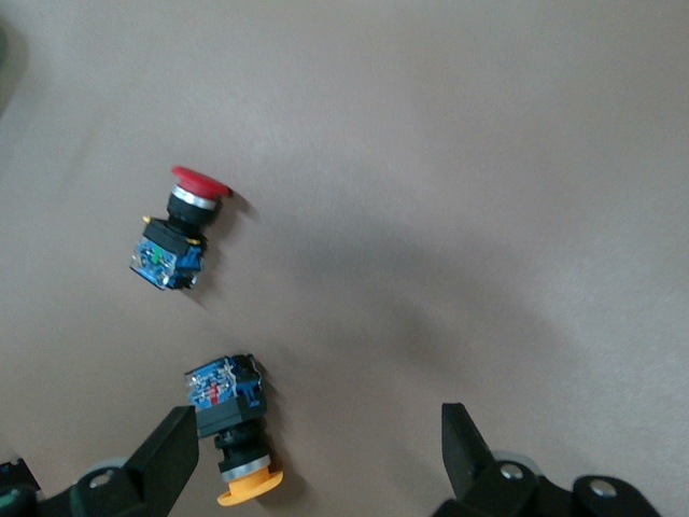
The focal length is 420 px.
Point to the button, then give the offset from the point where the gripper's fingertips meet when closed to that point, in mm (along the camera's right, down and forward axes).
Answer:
(233, 431), offset (-56, 40, 79)

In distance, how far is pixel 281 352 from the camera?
0.266 metres

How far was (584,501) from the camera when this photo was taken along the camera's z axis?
0.092 m

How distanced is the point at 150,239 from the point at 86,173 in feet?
0.409

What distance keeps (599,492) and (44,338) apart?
15.45 inches

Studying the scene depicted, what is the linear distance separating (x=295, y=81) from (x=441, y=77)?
98 millimetres

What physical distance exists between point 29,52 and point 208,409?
37.6cm

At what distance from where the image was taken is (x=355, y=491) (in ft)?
0.790

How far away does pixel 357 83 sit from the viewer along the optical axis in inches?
10.44

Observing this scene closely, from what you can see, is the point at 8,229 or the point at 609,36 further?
the point at 8,229

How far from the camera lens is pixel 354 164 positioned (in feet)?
0.854

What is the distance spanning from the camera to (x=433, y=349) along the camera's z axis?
234 millimetres

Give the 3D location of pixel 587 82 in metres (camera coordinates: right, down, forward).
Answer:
(0.128, -0.095, 0.219)

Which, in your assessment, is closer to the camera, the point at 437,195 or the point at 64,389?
the point at 437,195

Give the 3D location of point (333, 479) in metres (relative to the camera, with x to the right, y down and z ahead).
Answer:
(-0.008, 0.131, 0.246)

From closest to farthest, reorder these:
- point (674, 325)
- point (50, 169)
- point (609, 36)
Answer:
point (674, 325), point (609, 36), point (50, 169)

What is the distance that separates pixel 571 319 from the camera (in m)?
0.211

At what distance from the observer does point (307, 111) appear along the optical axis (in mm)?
276
